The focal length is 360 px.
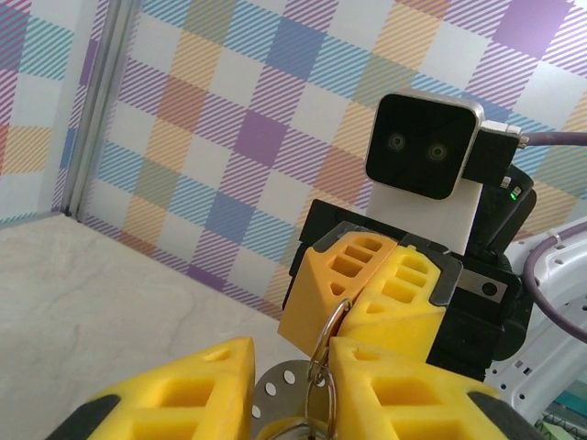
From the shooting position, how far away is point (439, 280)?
5.02 inches

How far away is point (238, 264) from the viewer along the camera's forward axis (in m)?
0.772

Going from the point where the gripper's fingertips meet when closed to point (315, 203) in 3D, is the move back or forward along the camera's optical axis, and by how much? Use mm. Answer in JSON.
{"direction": "forward", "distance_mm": 93}

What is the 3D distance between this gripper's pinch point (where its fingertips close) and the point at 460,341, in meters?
0.099

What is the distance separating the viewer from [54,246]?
62.1 centimetres

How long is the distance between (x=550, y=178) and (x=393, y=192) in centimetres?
62.0

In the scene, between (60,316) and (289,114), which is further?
(289,114)

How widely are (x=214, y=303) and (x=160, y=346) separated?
162 mm

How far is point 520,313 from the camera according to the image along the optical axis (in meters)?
0.269

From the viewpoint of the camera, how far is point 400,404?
0.239 ft

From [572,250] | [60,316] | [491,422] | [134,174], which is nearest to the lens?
[491,422]

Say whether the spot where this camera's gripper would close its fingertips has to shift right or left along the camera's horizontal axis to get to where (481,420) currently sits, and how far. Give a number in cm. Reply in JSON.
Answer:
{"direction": "right", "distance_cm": 3.0}

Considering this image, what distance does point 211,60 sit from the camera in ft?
2.280

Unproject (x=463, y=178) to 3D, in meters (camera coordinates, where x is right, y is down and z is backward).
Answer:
(0.076, -0.019, -0.156)

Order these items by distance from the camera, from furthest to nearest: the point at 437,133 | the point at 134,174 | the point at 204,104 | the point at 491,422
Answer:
the point at 134,174
the point at 204,104
the point at 437,133
the point at 491,422

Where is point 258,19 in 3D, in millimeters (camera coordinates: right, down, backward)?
(-56, -374, -663)

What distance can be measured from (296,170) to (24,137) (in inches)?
19.24

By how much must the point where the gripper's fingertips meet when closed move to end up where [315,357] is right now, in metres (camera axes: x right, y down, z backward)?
(0.007, 0.002, -0.006)

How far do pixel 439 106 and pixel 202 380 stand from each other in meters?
0.136

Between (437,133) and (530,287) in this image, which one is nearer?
(437,133)

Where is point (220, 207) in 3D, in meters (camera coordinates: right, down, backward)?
(-0.142, -0.028, -0.754)

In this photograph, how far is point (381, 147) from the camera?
0.540ft

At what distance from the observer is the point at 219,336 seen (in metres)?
0.579

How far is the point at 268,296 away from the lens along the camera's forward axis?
773 mm

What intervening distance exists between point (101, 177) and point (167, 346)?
0.457 meters

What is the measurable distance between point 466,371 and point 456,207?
72 millimetres

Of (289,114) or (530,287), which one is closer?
(530,287)
